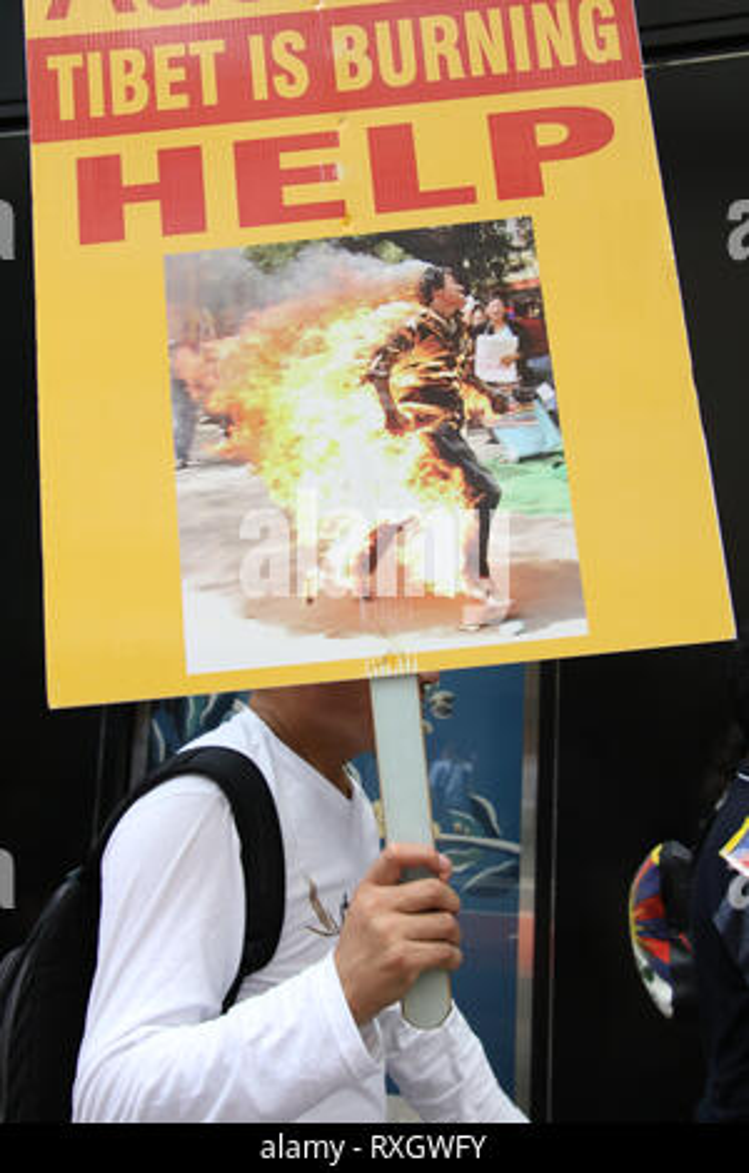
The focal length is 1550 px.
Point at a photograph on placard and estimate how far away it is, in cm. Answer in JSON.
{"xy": [370, 447], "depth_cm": 126.5}
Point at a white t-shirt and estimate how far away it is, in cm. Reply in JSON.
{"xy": [283, 999], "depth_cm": 117.5}
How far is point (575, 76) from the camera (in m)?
1.336
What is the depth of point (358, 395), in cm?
128.0
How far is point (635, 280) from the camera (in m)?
1.279
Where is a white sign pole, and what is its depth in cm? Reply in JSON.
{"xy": [408, 812], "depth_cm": 119.3}
